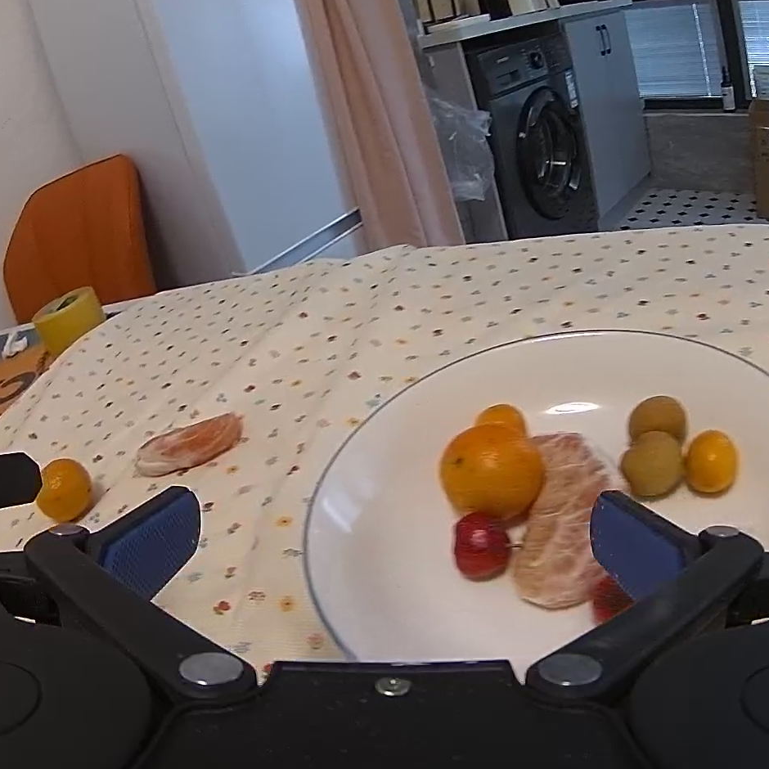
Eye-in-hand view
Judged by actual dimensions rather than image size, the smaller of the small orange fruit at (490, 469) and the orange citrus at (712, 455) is the orange citrus.
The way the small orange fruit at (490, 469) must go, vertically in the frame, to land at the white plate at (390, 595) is down.
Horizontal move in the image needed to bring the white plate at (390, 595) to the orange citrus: right.
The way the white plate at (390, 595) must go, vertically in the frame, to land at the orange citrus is up.
